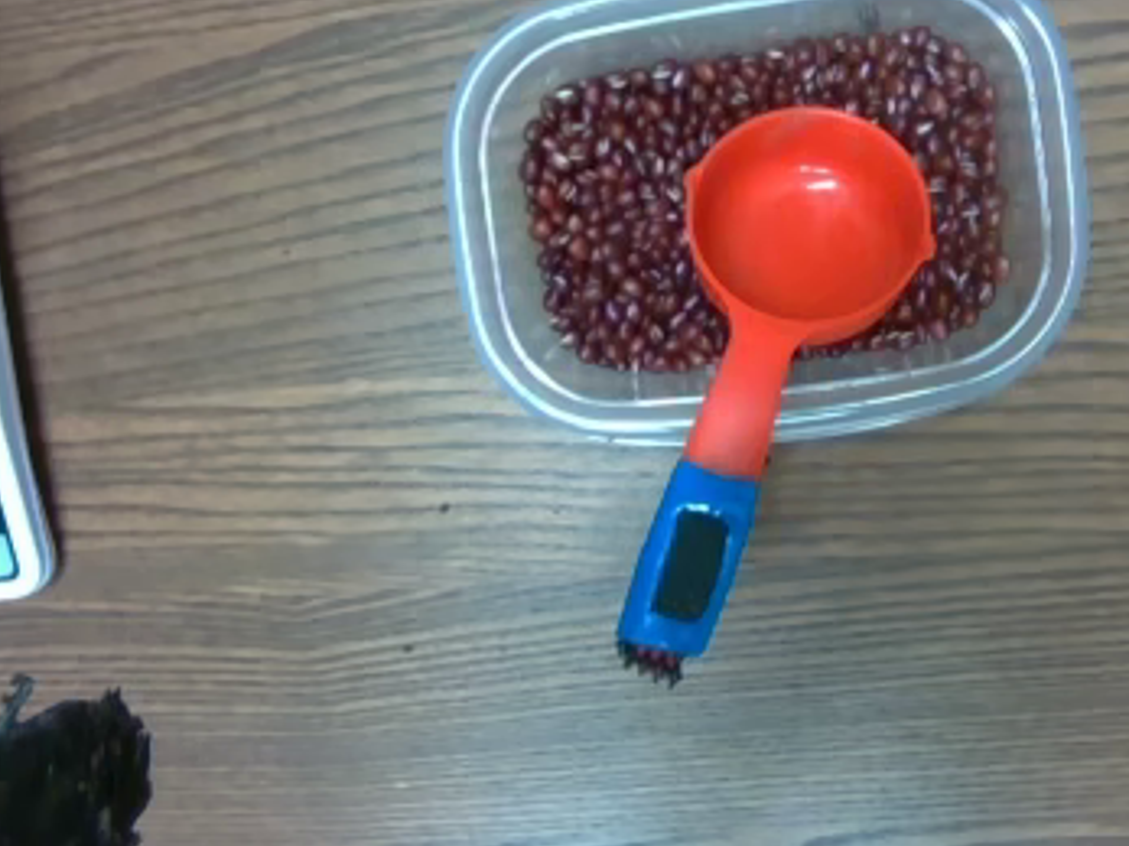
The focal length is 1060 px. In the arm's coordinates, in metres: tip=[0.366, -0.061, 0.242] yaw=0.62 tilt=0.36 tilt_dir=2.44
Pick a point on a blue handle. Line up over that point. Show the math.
Blue handle: at (688, 567)
Going straight down, the gripper lands at: (733, 461)
Gap right in the picture: about -0.010 m
Gap up in the picture: about -0.025 m
Picture right, in the arm's axes = (cos(yaw), sin(yaw)) = (cos(0.62), sin(0.62)) = (0.814, 0.581)
Picture up, in the arm's axes = (-sin(yaw), cos(yaw)) = (-0.581, 0.814)
Move = gap right * picture right + gap up * picture up = -0.010 * (0.814, 0.581) + (-0.025) * (-0.581, 0.814) = (0.006, -0.026) m
Goal = tip + move = (0.366, -0.061) + (0.006, -0.026) = (0.372, -0.087) m
Distance to move = sqrt(0.006^2 + (-0.026)^2) = 0.027 m
Lined up before moving (within 0.02 m)? 0.027 >= 0.02, so no
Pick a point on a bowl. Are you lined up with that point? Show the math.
Bowl: at (736, 1)
Going straight down, the gripper lands at: (733, 461)
Gap right in the picture: about -0.001 m
Gap up in the picture: about 0.115 m
Picture right, in the arm's axes = (cos(yaw), sin(yaw)) = (cos(0.62), sin(0.62)) = (0.814, 0.581)
Picture up, in the arm's axes = (-sin(yaw), cos(yaw)) = (-0.581, 0.814)
Move = gap right * picture right + gap up * picture up = -0.001 * (0.814, 0.581) + 0.115 * (-0.581, 0.814) = (-0.068, 0.093) m
Goal = tip + move = (0.366, -0.061) + (-0.068, 0.093) = (0.298, 0.032) m
Distance to move = sqrt((-0.068)^2 + 0.093^2) = 0.115 m
Lined up (within 0.02 m)? 0.115 >= 0.02, so no
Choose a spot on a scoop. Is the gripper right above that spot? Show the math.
Scoop: at (802, 187)
Going straight down, the gripper lands at: (733, 461)
Gap right in the picture: about 0.017 m
Gap up in the picture: about 0.070 m
Picture right, in the arm's axes = (cos(yaw), sin(yaw)) = (cos(0.62), sin(0.62)) = (0.814, 0.581)
Picture up, in the arm's axes = (-sin(yaw), cos(yaw)) = (-0.581, 0.814)
Move = gap right * picture right + gap up * picture up = 0.017 * (0.814, 0.581) + 0.070 * (-0.581, 0.814) = (-0.027, 0.067) m
Goal = tip + move = (0.366, -0.061) + (-0.027, 0.067) = (0.339, 0.006) m
Distance to move = sqrt((-0.027)^2 + 0.067^2) = 0.072 m
Lined up (within 0.02 m)? 0.072 >= 0.02, so no
